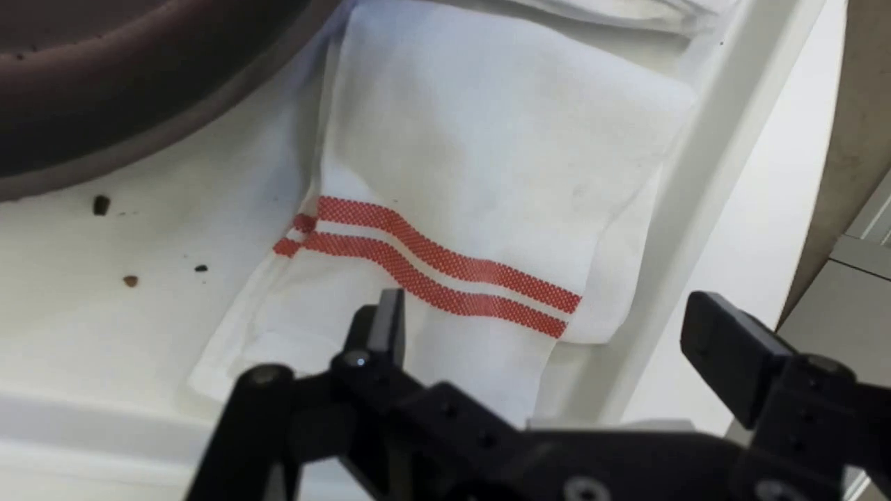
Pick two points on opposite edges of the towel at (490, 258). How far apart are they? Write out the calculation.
True size ~ 15.7 cm
Edge pixels: (311, 184), (624, 313)
Size in the image = sqrt((624 - 311)**2 + (313 - 184)**2) = 339 px
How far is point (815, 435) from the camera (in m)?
0.089
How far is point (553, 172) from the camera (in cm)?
21.4
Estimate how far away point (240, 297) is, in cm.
22.0
